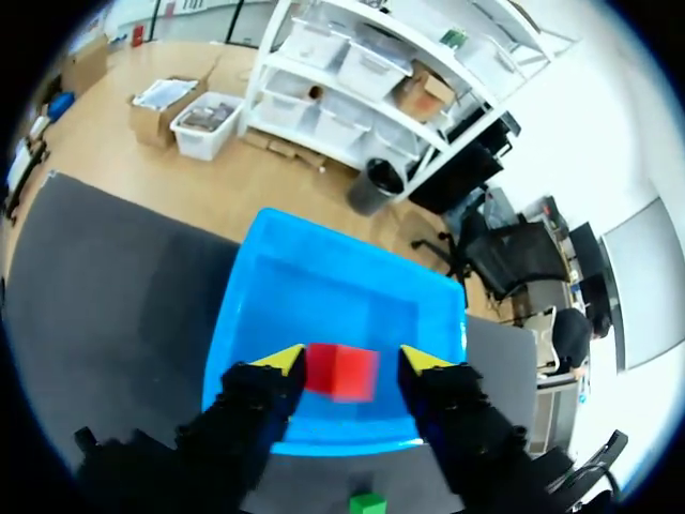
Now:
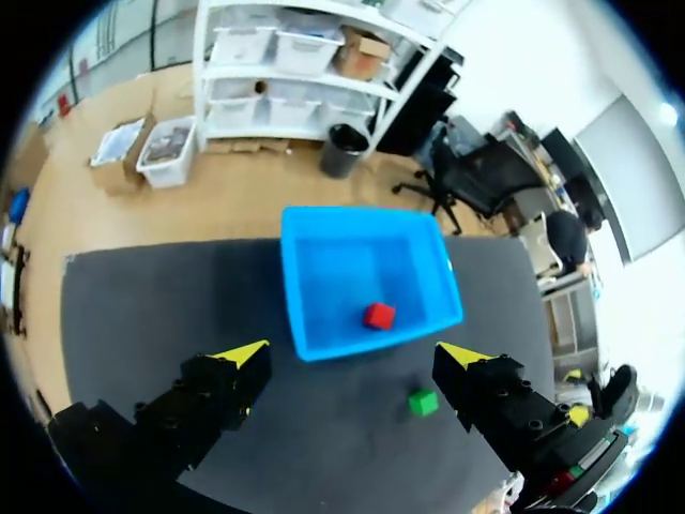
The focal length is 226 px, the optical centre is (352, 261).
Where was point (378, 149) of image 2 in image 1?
[410, 197]
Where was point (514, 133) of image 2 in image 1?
[546, 219]
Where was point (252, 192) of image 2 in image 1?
[270, 195]
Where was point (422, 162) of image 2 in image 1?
[449, 224]
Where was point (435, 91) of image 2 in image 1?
[484, 155]
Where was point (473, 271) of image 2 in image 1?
[478, 361]
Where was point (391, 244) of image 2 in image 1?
[394, 305]
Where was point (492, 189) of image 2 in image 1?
[513, 270]
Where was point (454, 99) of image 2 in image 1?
[500, 168]
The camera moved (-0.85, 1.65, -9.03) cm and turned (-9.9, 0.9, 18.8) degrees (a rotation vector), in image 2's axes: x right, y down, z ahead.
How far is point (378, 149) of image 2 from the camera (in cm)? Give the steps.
In image 1: (410, 197)
Lens distortion: too large to triangulate
Depth by eye ≈ 159.9 cm
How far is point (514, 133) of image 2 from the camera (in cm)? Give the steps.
In image 1: (546, 219)
Lens distortion: too large to triangulate
Depth by eye ≈ 158.2 cm
